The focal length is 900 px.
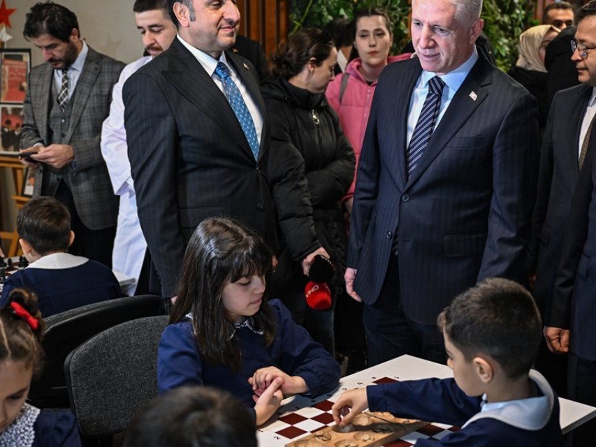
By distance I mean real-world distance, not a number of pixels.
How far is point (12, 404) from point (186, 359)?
427mm

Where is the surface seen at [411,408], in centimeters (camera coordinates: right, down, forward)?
(27, 44, 216)

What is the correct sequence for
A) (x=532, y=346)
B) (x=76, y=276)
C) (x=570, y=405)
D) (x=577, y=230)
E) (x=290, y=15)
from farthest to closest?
(x=290, y=15)
(x=76, y=276)
(x=577, y=230)
(x=570, y=405)
(x=532, y=346)

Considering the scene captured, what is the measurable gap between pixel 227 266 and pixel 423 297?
73 centimetres

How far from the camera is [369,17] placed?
497 cm

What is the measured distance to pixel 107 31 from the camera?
255 inches

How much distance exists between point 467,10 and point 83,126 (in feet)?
7.92

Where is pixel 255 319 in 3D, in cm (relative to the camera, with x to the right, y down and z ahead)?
(-12, 26, 248)

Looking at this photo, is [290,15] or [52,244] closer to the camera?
[52,244]

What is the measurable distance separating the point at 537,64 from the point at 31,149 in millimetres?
2750

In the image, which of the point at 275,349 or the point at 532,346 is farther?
the point at 275,349

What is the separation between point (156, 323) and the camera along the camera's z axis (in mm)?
2676

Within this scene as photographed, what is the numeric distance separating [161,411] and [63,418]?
879 mm

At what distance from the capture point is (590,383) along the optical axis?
9.00 ft

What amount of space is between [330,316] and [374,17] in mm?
1842

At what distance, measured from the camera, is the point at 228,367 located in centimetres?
237

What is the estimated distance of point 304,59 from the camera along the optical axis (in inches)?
161

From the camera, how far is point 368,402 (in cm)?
219

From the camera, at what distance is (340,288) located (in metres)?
4.11

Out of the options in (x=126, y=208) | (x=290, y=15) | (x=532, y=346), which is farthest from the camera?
(x=290, y=15)

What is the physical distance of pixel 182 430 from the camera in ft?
4.37

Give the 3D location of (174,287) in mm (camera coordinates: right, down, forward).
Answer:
(-411, 213, 3035)

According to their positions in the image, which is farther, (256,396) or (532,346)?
(256,396)
